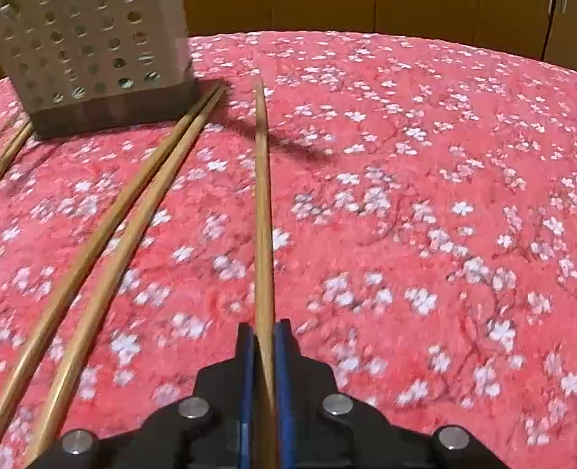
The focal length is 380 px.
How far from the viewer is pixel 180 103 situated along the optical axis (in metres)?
0.23

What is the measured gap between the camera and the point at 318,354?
0.12 meters

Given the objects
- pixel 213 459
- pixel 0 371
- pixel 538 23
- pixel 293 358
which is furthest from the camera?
pixel 538 23

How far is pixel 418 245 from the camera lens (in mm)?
155

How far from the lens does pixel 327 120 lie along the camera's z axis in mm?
221

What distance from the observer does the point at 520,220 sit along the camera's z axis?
0.16 meters

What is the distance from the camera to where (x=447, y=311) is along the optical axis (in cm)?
13.4

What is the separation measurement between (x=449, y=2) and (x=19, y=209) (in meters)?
1.47

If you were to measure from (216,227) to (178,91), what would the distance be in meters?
0.11

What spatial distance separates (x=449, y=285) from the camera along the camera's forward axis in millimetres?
141

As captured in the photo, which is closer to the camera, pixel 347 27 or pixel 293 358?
pixel 293 358

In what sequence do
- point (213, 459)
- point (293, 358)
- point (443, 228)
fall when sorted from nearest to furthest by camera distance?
point (213, 459) → point (293, 358) → point (443, 228)

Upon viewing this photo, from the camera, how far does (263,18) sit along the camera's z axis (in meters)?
1.18

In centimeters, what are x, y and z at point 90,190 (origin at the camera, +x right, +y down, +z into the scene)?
(-10.7, -2.5, 18.4)

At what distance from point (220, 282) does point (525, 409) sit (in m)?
0.13

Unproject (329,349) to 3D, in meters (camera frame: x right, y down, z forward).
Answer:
(0.014, 0.039, 0.126)

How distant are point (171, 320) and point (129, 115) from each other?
156 mm

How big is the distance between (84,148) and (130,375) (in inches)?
6.46

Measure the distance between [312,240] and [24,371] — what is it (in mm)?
132

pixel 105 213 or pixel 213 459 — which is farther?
pixel 105 213

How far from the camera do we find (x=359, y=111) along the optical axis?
22.9 cm

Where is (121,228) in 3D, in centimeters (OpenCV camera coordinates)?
(-7.9, -0.3, 16.7)

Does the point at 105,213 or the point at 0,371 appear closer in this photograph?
the point at 0,371
